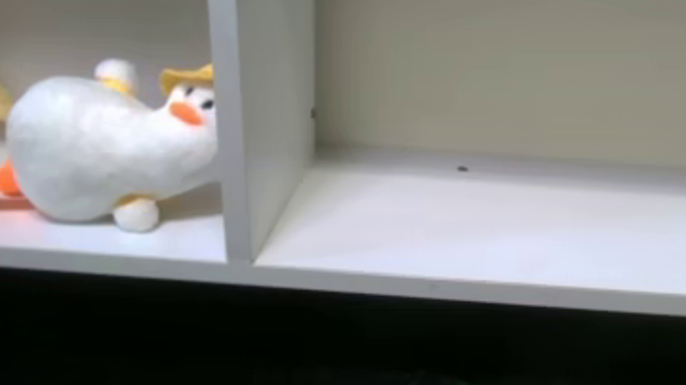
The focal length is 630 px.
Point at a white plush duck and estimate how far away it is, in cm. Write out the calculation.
Position in the image: (109, 155)
Edge pixels: (60, 217), (69, 76)
Apparent size = sqrt((69 - 60)^2 + (217 - 76)^2) = 141 px
Physical size: about 7.3 cm
Depth = focal length * physical size / apparent size = 630 * 7.3 / 141 = 32.6 cm
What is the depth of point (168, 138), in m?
0.310
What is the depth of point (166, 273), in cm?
30.5
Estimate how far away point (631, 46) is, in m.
0.443
